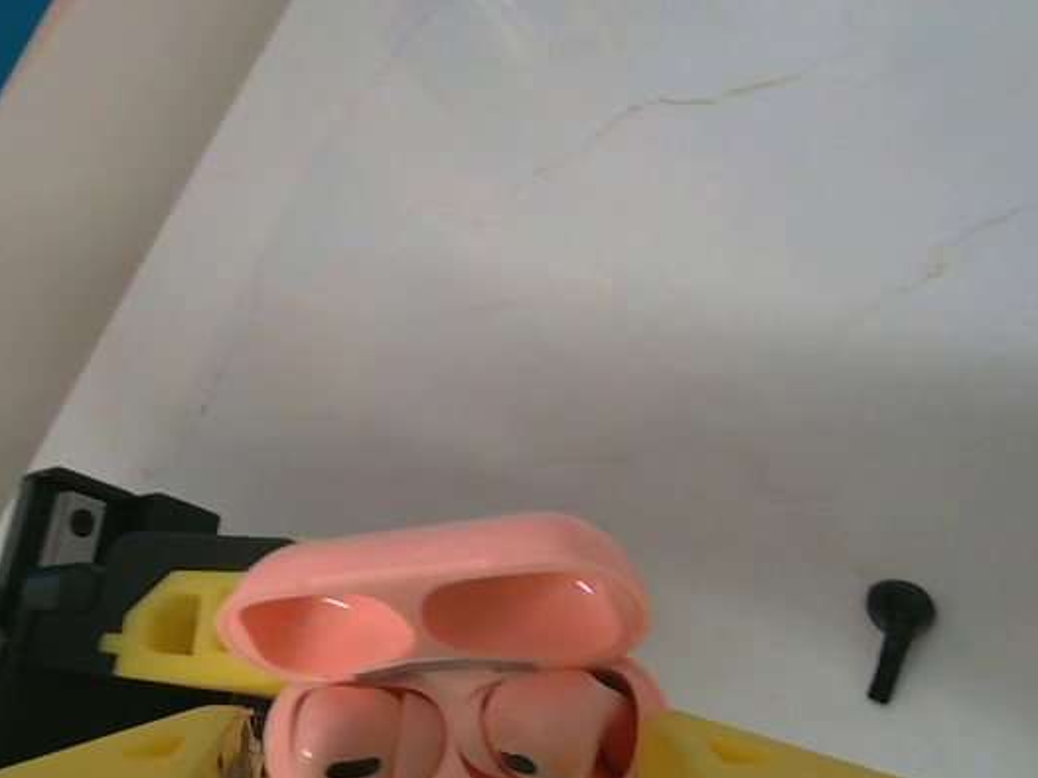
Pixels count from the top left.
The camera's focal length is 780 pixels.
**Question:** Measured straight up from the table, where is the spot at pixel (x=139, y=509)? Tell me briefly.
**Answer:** It's 15.2 centimeters up.

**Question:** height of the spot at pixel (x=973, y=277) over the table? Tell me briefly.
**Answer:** Its height is 0.0 centimeters.

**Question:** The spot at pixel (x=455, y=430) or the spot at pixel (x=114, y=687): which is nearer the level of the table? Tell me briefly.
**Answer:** It's the spot at pixel (x=455, y=430).

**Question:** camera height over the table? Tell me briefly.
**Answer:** The camera is at 23.9 centimeters.

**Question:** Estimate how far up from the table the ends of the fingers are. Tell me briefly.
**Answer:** The tips are 16.0 centimeters up.

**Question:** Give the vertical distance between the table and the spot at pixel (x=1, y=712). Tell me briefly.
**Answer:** Its height is 17.1 centimeters.

